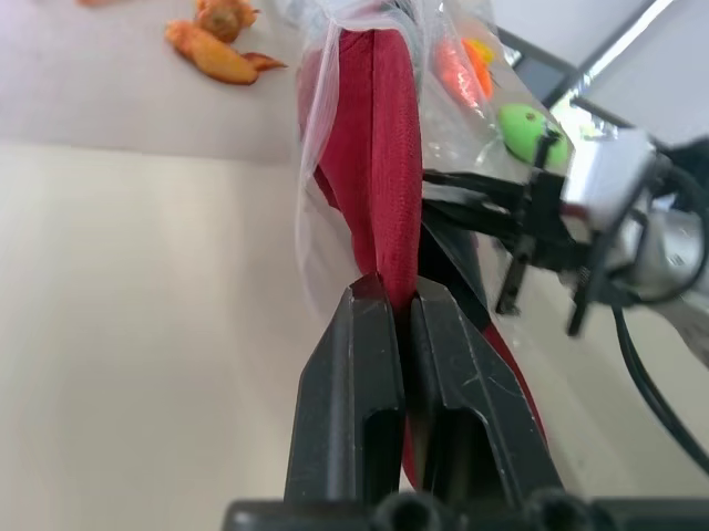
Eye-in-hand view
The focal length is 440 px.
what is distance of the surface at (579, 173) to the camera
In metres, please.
0.225
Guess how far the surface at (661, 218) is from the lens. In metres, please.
0.216
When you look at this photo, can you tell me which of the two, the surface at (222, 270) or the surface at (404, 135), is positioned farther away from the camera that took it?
surface at (222, 270)
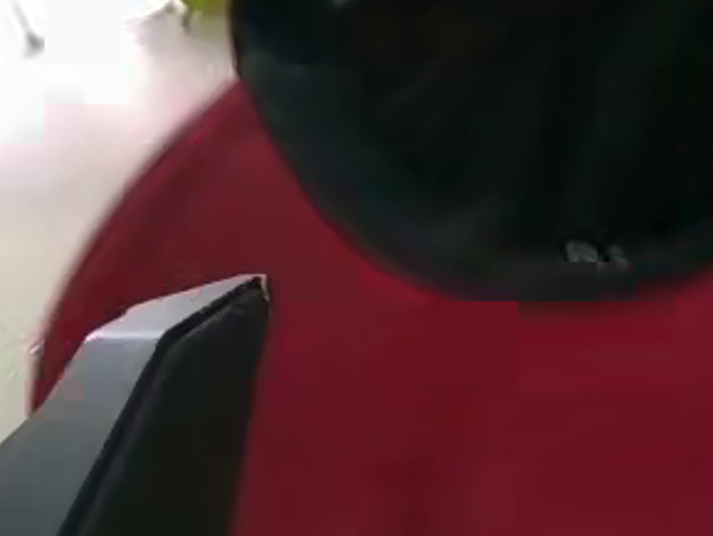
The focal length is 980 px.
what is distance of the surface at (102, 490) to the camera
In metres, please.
0.069
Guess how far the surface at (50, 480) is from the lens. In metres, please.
0.069
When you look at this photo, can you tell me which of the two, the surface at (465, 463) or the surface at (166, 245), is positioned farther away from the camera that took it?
surface at (166, 245)
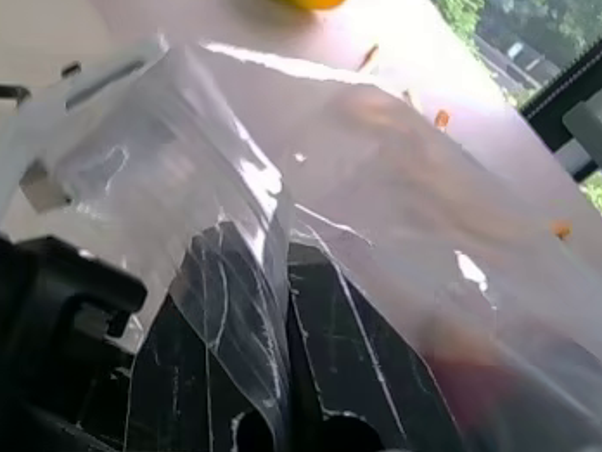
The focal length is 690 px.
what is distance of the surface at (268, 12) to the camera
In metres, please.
0.496
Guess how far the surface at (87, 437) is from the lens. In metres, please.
0.141
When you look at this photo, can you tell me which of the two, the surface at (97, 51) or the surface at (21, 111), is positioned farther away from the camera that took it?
surface at (97, 51)
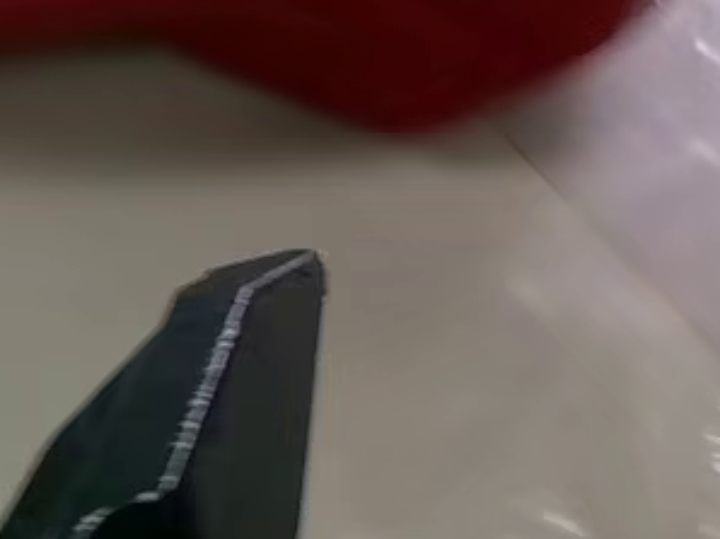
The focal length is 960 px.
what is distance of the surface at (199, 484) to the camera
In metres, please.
0.066
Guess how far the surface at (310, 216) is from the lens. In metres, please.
0.234
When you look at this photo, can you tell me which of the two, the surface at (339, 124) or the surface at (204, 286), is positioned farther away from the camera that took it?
surface at (339, 124)
